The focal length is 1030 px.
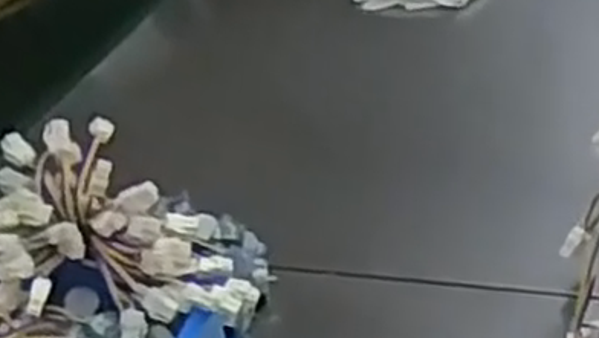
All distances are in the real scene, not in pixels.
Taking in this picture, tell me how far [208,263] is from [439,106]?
38.98 inches

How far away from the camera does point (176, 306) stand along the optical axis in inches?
28.69

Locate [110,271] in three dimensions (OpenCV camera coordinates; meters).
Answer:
(-0.130, 0.071, 0.757)

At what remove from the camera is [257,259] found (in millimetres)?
882

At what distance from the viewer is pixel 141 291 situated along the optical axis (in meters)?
0.736

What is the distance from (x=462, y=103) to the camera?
5.430 feet

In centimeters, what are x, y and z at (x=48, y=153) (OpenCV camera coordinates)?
(-17.8, -1.2, 77.8)

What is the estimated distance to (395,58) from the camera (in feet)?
5.406

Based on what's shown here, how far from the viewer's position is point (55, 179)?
0.811m

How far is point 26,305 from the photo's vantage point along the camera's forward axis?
71.3 centimetres

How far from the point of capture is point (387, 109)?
174.9 cm

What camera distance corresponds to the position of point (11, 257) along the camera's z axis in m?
0.712

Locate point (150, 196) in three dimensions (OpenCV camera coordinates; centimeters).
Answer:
(-10.1, 1.8, 73.6)
